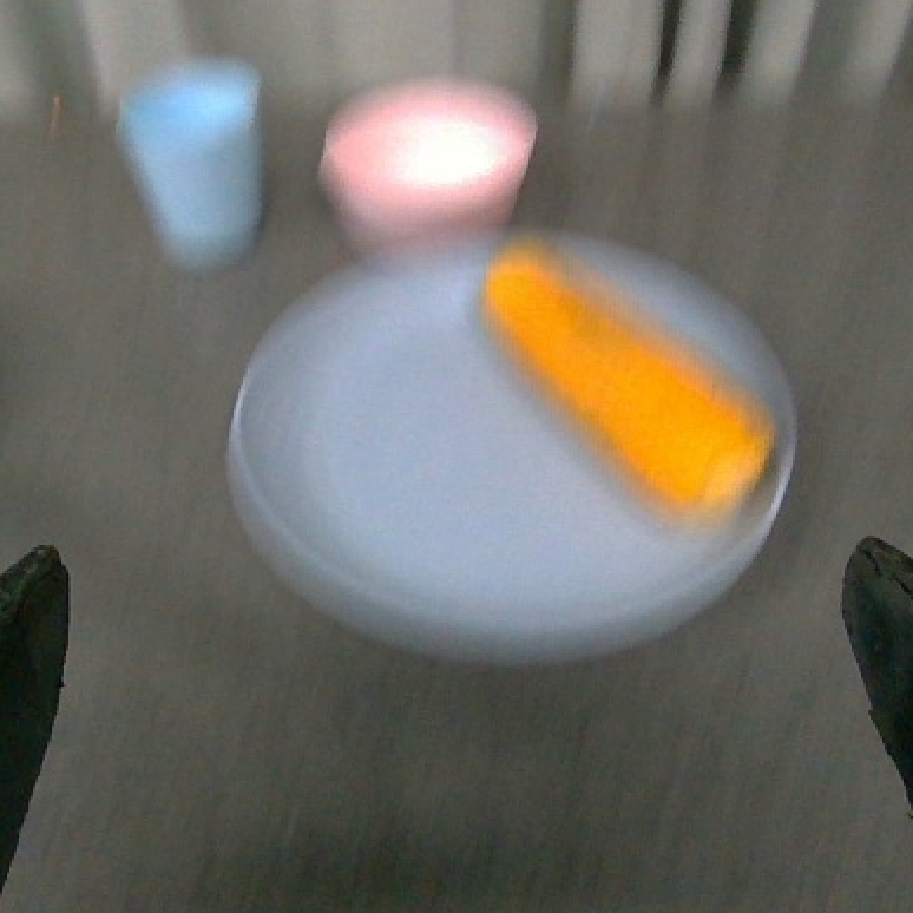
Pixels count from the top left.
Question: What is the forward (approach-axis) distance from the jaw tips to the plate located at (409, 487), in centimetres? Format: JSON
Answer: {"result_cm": 21.2}

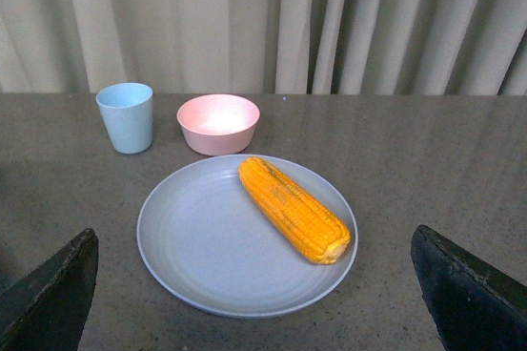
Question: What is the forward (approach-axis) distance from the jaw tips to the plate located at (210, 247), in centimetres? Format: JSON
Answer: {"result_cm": 21.7}

